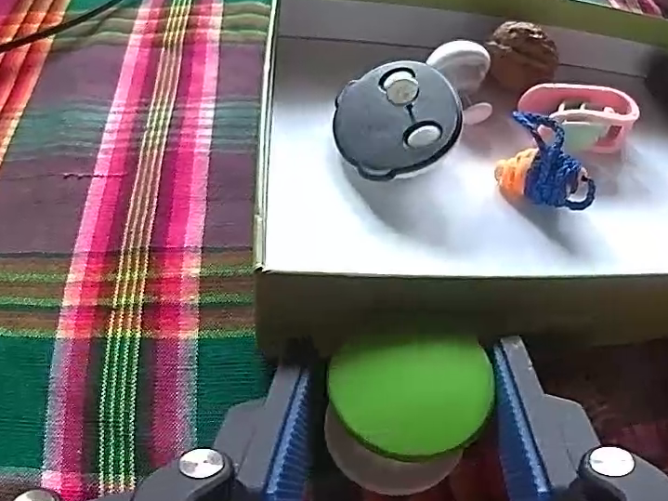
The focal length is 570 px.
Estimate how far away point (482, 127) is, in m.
0.210
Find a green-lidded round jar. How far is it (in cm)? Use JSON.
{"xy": [411, 394], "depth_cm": 10.5}
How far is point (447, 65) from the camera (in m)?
0.200
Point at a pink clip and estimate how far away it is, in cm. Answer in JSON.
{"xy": [581, 114], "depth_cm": 20.0}
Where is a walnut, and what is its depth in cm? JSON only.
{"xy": [522, 52], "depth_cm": 21.1}
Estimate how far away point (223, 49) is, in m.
0.216
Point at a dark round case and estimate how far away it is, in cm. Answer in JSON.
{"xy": [399, 133], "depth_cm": 17.3}
